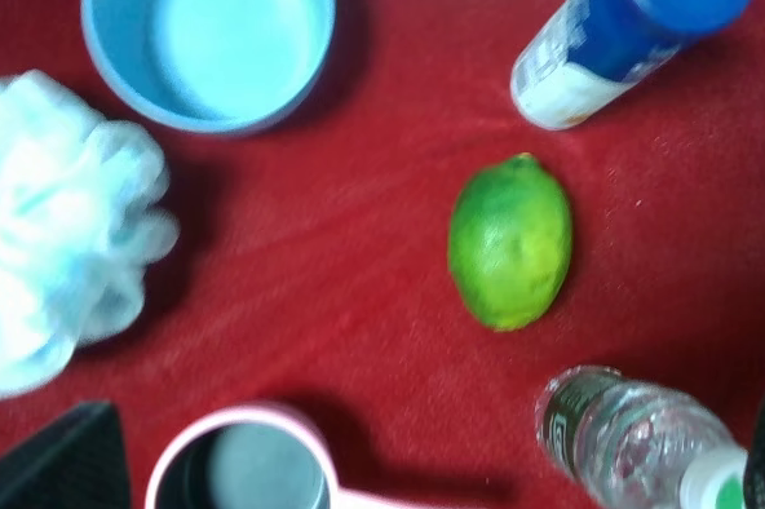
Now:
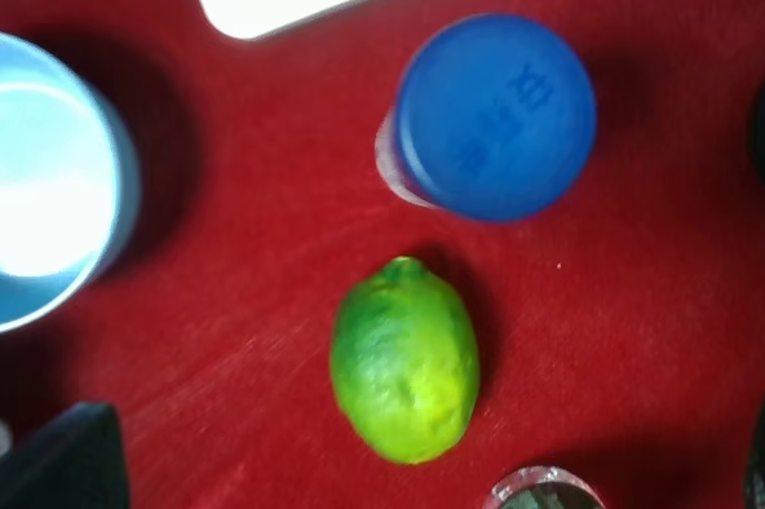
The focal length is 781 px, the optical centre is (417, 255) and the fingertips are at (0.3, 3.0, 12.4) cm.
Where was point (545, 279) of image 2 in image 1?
[625, 213]
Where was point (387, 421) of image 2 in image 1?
[496, 272]
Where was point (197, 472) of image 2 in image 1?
[311, 311]
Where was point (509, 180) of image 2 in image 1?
[695, 3]
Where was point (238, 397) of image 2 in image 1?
[357, 255]
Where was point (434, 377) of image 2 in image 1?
[542, 242]
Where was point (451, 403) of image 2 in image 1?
[549, 269]
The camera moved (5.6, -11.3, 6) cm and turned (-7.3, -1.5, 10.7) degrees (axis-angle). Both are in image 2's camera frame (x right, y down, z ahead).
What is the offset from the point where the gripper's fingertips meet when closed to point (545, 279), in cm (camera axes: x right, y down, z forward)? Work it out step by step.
In image 1: (625, 213)
Lens distortion: small
Corrected for the turn = (625, 213) rotated by (7.3, 1.5, -10.7) degrees = (630, 71)
Parallax in y = 71 − 279 = -208 px
Pixels from centre = 71 − 255 = -184 px
Depth = (focal length × move down − pixels from centre × move ahead) ÷ parallax = (781 × (-11.3) − (-184) × 6) ÷ (-208) = (-8825.3 − (-1104)) ÷ (-208) = -7721.3 ÷ (-208) = 37.1 cm
Right of the camera = (x − centre x) × depth ÷ focal length = (545 − 417) × 37.1 ÷ 781 = 6.1 cm
Down from the camera = (y − centre y) × depth ÷ focal length = (279 − 255) × 37.1 ÷ 781 = 1.1 cm
From the fingertips = (right, down, depth) − fingertips = (6.1, 1.1, 37.1) − (0.3, 3.0, 12.4) = (5.8, -1.9, 24.7) cm
If I closed now, would that point be between the fingertips? no
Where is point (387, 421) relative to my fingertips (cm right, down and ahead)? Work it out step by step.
In image 1: (496, 272)
Lens distortion: small
Corrected for the turn = (496, 272) rotated by (7.3, 1.5, -10.7) degrees = (510, 156)
Parallax in y = 156 − 421 = -265 px
Pixels from centre = 156 − 255 = -99 px
Depth = (focal length × move down − pixels from centre × move ahead) ÷ parallax = (781 × (-11.3) − (-99) × 6) ÷ (-265) = (-8825.3 − (-594)) ÷ (-265) = -8231.3 ÷ (-265) = 31.1 cm
Right of the camera = (x − centre x) × depth ÷ focal length = (387 − 417) × 31.1 ÷ 781 = -1.2 cm
Down from the camera = (y − centre y) × depth ÷ focal length = (421 − 255) × 31.1 ÷ 781 = 6.6 cm
From the fingertips = (right, down, depth) − fingertips = (-1.2, 6.6, 31.1) − (0.3, 3.0, 12.4) = (-1.5, 3.6, 18.7) cm
If I closed now, would that point be between the fingertips? no
